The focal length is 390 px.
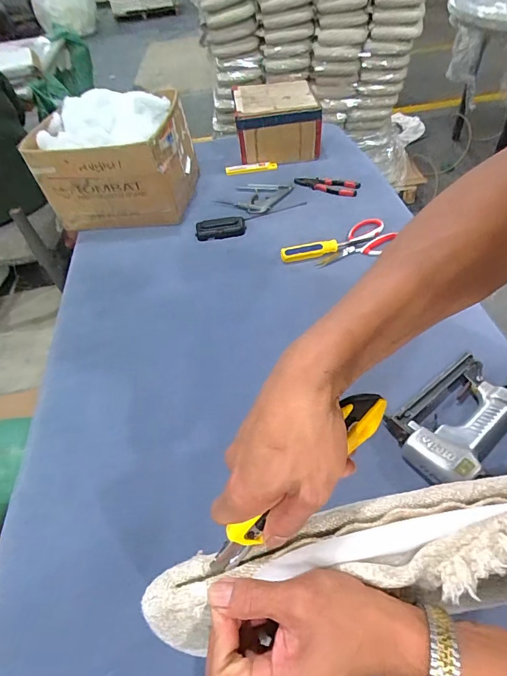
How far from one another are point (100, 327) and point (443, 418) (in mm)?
598

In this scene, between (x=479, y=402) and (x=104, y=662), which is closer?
(x=104, y=662)

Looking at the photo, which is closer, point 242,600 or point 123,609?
point 242,600

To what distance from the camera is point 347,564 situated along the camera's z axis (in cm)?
26.6

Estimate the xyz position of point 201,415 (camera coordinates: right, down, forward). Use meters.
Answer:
(-0.077, 0.113, 0.569)

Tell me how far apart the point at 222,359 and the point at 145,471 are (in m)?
0.204

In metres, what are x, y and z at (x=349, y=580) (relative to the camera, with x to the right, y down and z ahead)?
(0.063, 0.160, 0.256)

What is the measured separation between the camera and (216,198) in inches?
39.05

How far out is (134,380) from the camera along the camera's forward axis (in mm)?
629

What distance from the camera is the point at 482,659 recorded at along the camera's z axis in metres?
0.231

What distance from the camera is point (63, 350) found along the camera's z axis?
719 millimetres

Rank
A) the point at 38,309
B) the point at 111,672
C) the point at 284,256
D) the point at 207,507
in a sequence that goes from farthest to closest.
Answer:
1. the point at 38,309
2. the point at 284,256
3. the point at 207,507
4. the point at 111,672

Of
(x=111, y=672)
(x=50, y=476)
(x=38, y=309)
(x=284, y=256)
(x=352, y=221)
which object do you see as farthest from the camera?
(x=38, y=309)

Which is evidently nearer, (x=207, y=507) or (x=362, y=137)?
(x=207, y=507)

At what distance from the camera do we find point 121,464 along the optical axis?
53.7 cm

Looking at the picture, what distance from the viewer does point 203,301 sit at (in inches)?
28.17

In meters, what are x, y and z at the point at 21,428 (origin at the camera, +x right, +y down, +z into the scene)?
(-0.622, 0.244, 1.043)

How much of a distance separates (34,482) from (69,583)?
158 millimetres

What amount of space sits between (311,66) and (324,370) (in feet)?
6.016

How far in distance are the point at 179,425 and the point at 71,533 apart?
18.3 centimetres

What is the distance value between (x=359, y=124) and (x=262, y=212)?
1.255 metres

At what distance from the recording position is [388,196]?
91.8cm

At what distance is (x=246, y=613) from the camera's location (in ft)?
0.805
